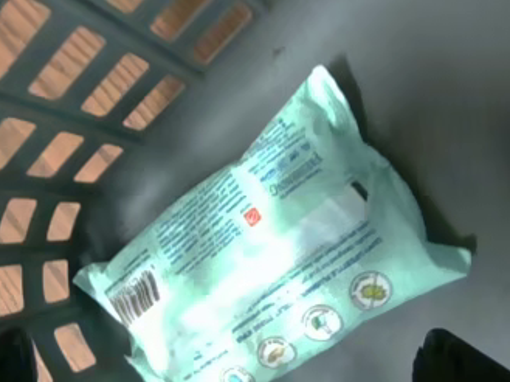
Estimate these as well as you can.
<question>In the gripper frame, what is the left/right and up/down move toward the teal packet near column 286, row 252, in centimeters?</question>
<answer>Shift 2 cm right and 2 cm down.</answer>
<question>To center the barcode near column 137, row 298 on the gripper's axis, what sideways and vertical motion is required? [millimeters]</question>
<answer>Move 32 mm left and 52 mm down.</answer>
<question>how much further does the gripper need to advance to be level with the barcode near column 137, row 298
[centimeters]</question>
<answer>Looks like 8 cm.</answer>
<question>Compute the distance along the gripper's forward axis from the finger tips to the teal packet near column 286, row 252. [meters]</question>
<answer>Estimated 0.07 m.</answer>
